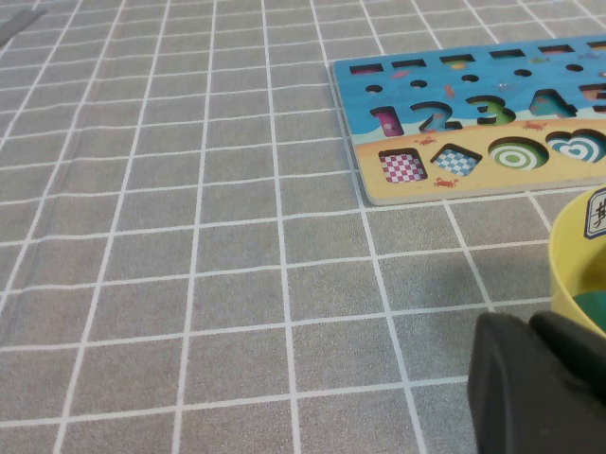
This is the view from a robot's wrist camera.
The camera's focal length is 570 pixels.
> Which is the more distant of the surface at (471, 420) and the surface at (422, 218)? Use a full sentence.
Ranking the surface at (471, 420) and the surface at (422, 218) by depth, the farther comes out as the surface at (422, 218).
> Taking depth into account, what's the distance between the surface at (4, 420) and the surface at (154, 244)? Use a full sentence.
The distance from the surface at (4, 420) to the surface at (154, 244) is 11.0 cm.
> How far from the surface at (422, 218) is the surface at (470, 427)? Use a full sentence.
The surface at (470, 427) and the surface at (422, 218) sit about 12.2 cm from each other.
